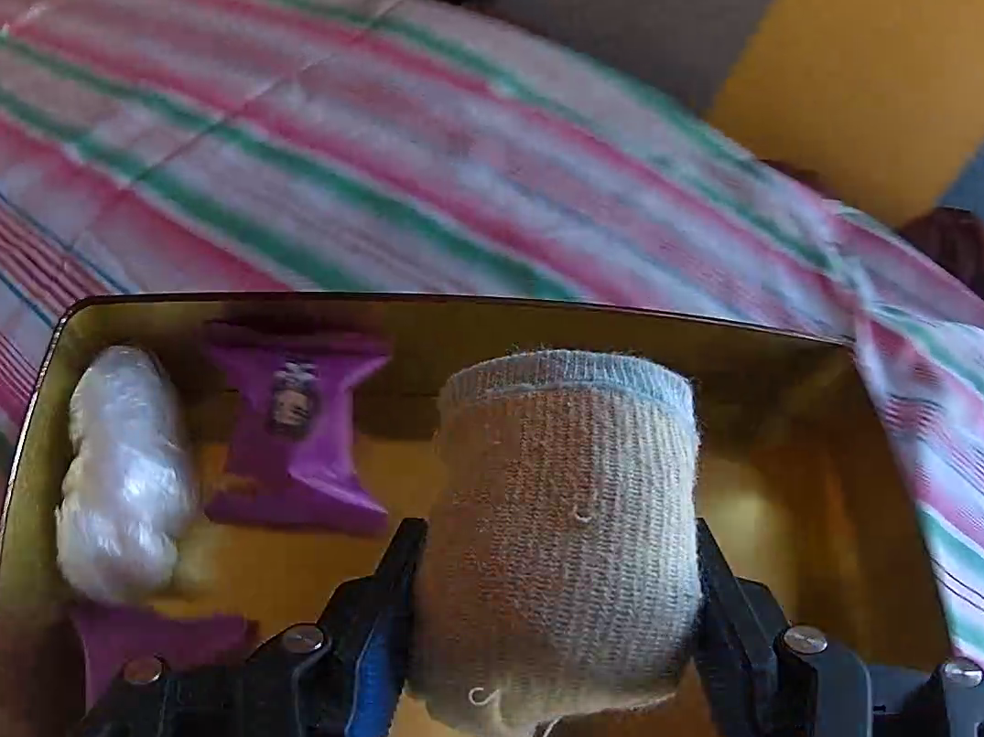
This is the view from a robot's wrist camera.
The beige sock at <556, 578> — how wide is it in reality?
The beige sock at <556, 578>: about 47 millimeters.
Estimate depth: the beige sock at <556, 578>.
Approximately 83 millimeters.
